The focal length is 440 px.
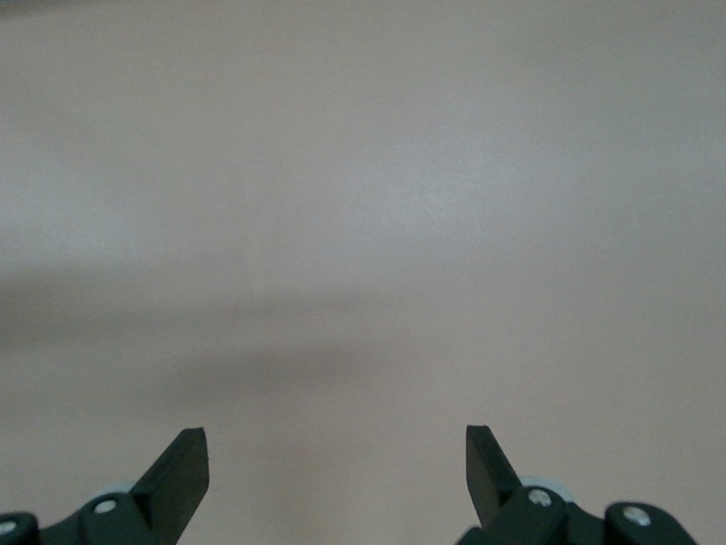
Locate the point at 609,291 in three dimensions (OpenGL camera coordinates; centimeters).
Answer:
(34.8, -2.4, -62.3)

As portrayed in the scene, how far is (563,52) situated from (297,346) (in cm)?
55.3

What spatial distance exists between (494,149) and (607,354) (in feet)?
1.110

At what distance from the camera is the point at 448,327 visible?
634 mm

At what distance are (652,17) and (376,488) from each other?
77.0 centimetres

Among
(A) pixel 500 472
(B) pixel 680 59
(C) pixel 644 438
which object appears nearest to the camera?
(A) pixel 500 472

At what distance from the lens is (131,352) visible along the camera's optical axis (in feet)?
2.127

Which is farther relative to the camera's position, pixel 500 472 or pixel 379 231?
pixel 379 231

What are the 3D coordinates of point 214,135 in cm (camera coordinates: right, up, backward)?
(-21.3, 19.6, -61.7)

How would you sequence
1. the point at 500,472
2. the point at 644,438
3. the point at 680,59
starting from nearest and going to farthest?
the point at 500,472
the point at 680,59
the point at 644,438

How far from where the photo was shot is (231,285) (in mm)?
636

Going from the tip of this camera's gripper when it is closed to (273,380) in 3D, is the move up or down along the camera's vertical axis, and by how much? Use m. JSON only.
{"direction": "down", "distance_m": 0.098}

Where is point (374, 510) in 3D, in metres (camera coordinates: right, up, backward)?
(0.014, -0.358, -0.662)

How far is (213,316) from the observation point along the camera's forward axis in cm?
64.1

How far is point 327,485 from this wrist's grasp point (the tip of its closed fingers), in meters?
0.562

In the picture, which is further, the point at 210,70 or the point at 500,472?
the point at 210,70

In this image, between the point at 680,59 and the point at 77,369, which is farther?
the point at 77,369

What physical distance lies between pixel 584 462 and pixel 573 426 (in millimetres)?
59

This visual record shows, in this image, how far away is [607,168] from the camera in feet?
1.995

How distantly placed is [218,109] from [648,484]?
32.74 inches

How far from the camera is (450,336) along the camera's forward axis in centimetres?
63.5

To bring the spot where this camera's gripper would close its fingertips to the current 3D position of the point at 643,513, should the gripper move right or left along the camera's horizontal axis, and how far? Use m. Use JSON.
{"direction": "right", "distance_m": 0.071}

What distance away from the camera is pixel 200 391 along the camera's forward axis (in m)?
0.651

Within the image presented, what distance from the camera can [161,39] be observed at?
60.7cm

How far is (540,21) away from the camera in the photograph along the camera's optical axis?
59.2 cm

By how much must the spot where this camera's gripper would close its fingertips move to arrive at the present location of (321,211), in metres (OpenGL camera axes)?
(-0.052, 0.148, -0.460)

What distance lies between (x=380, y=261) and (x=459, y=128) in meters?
0.215
